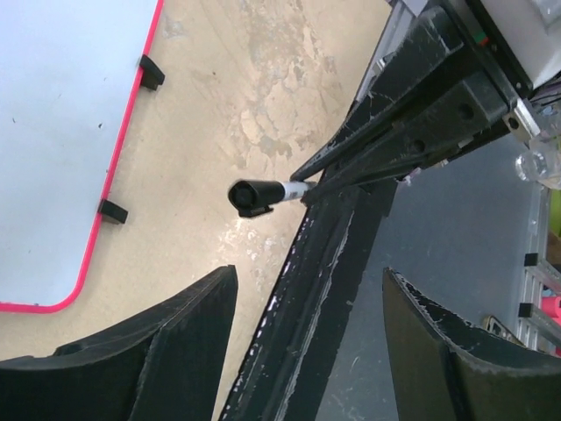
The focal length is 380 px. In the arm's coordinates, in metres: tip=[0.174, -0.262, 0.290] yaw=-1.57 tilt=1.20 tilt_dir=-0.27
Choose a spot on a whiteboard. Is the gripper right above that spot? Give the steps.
Whiteboard: pixel (46, 54)
Going straight down, the gripper lands at: (156, 300)
Gap right in the picture ≈ -0.117 m
Gap up in the picture ≈ 0.179 m
Picture right, in the arm's axes = (cos(yaw), sin(yaw)) = (cos(-1.57), sin(-1.57)) = (0.001, -1.000)
Picture up, in the arm's axes = (-sin(yaw), cos(yaw)) = (1.000, 0.001)
Move = gap right × picture right + gap up × picture up = -0.117 × (0.001, -1.000) + 0.179 × (1.000, 0.001) = (0.179, 0.117) m
New position = tip + move = (0.174, -0.262) + (0.179, 0.117) = (0.353, -0.145) m
Distance to move = √(0.179² + 0.117²) = 0.214 m
Lined up (within 0.02 m)? 0.214 ≥ 0.02, so no
